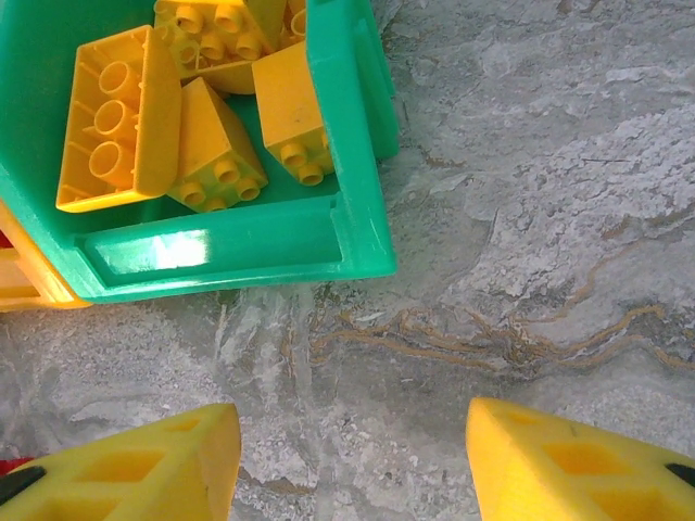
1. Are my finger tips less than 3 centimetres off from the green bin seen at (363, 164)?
no
